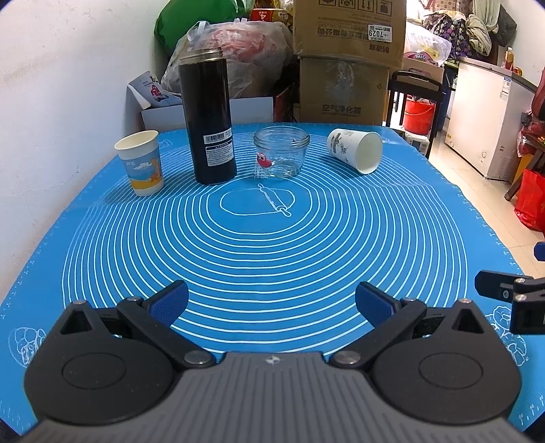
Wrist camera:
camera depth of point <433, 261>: 23.7 cm
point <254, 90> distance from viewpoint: 59.4 cm
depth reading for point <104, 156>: 46.8 cm
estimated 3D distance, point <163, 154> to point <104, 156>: 15.6 cm
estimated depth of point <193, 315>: 20.0 cm
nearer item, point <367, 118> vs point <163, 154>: point <163, 154>
